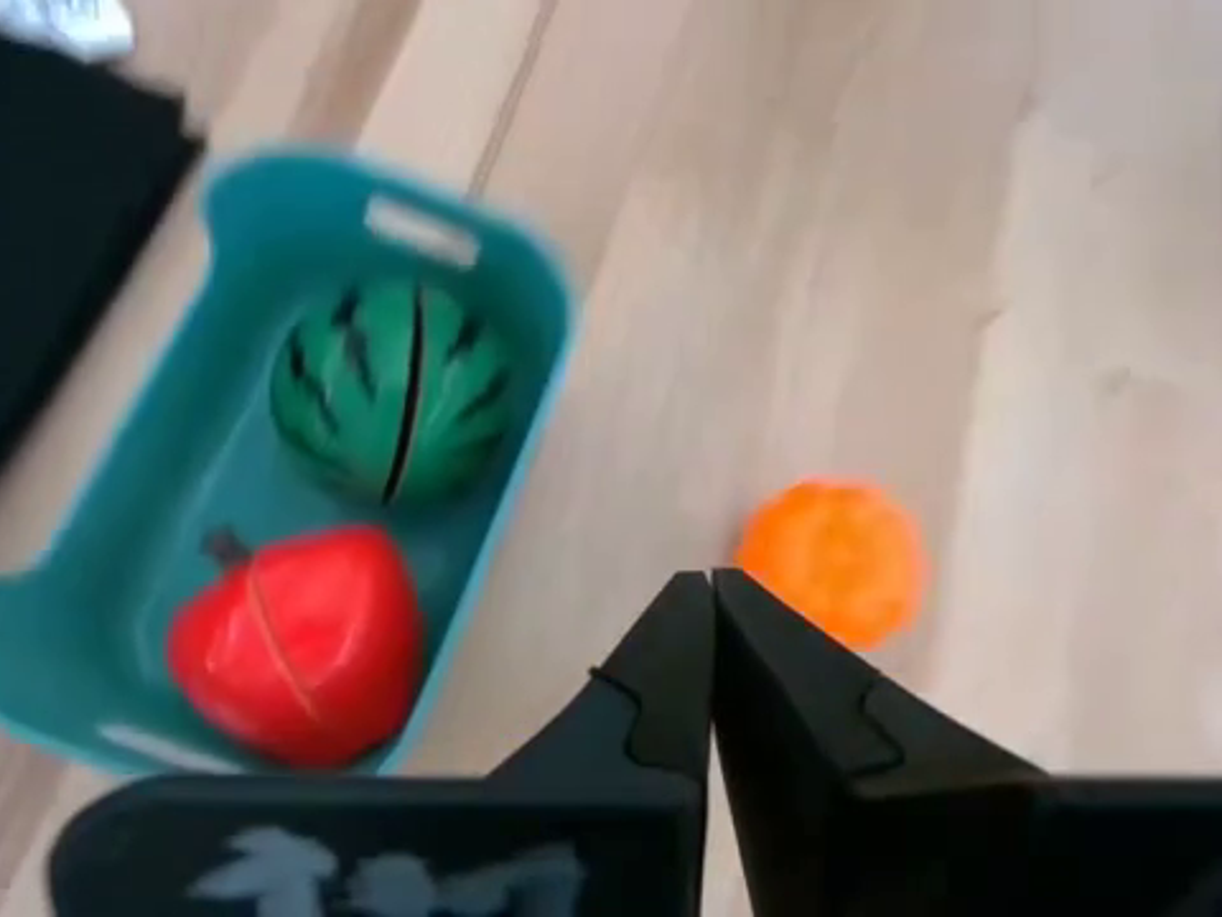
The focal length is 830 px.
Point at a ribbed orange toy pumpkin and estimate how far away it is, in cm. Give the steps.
Pixel: (828, 551)
Opposite edges: (772, 500), (916, 613)
Size in pixels = √((916 - 772)² + (613 - 500)²) = 183 px
Real size ≈ 5.0 cm
Depth = focal length × real size / size in pixels = 830 × 5.0 / 183 = 22.7 cm
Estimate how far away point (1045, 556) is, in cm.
27.8
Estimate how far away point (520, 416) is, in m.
0.227
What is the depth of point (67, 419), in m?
0.243
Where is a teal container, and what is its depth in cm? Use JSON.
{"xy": [319, 220], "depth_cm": 22.7}
